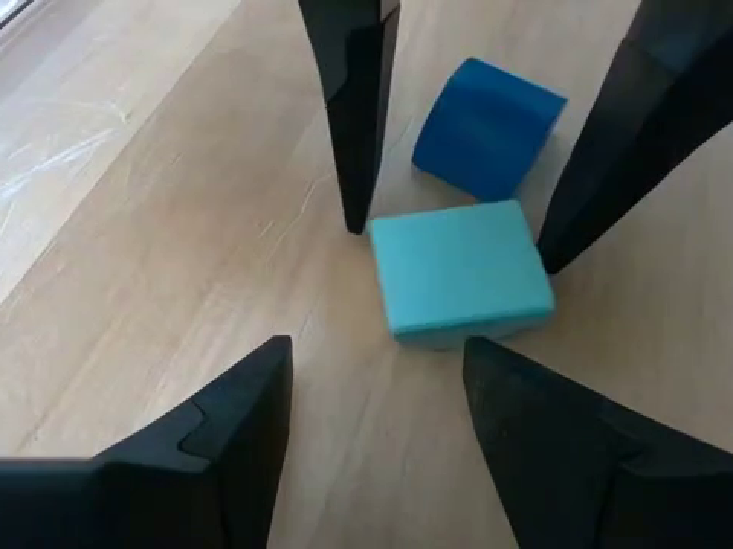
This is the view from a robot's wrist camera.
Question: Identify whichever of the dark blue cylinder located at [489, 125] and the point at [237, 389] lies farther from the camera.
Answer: It's the dark blue cylinder located at [489, 125].

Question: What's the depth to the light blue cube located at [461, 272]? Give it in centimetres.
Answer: Around 11.1 cm.

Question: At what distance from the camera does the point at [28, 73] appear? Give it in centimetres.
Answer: Roughly 15.4 cm from the viewpoint.

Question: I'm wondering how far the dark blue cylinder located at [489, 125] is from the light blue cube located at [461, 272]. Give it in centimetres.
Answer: My estimate is 4.1 cm.

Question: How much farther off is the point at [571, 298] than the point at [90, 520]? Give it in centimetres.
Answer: Estimated 9.5 cm.

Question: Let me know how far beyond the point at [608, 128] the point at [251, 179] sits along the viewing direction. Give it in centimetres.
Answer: The point at [251, 179] sits 3.5 cm further back.

